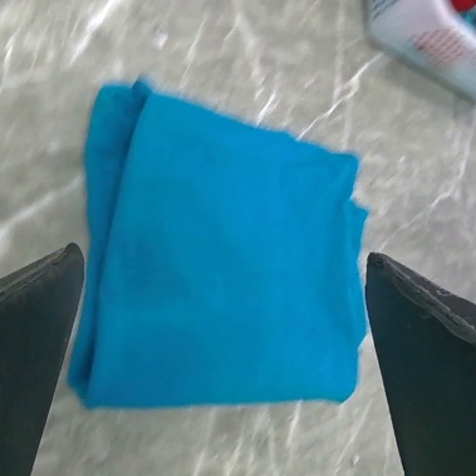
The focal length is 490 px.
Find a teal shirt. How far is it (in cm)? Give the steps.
Pixel: (217, 251)
Edge pixels: (213, 404), (235, 120)
Apparent size = √((235 − 213)² + (404 − 120)²) = 285 px
Actual size ≈ 19.5 cm
Depth = focal length × actual size / apparent size = 490 × 19.5 / 285 = 33.5 cm
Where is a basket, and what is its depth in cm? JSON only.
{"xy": [432, 42], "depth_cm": 50.2}
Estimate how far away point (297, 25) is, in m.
0.47
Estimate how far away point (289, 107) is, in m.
0.44
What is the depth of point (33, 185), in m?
0.29
